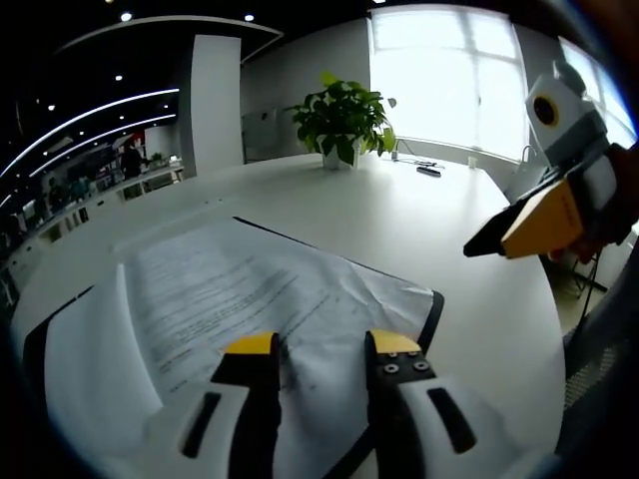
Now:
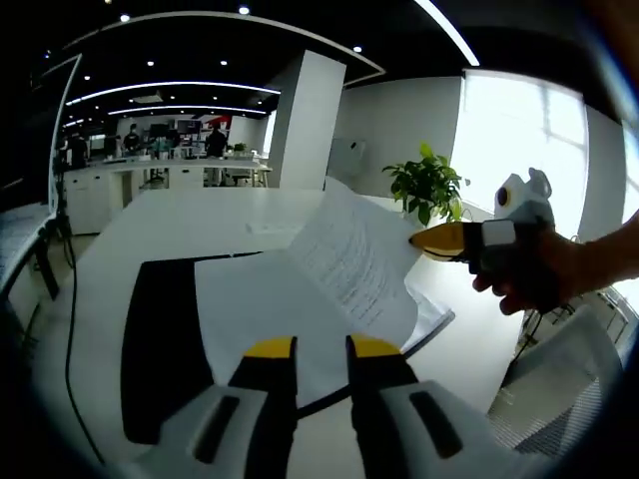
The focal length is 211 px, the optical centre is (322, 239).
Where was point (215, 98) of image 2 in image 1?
[122, 117]
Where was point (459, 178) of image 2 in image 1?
[380, 98]
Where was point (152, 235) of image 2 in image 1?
out of view
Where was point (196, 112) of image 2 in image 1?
[108, 139]
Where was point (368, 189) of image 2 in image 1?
[291, 155]
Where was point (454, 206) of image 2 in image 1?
[384, 134]
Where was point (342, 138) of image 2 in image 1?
[252, 113]
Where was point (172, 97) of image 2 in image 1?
[81, 133]
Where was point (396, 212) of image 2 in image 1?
[316, 163]
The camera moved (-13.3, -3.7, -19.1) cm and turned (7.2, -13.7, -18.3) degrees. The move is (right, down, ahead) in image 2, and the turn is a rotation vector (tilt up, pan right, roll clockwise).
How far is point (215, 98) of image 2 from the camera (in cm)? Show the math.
Match in image 1: (122, 117)
Lens distortion: too large to triangulate
Depth by eye ~ 480.4 cm
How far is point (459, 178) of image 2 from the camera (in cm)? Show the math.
Match in image 1: (380, 98)
Lens distortion: too large to triangulate
Depth by eye ~ 76.2 cm
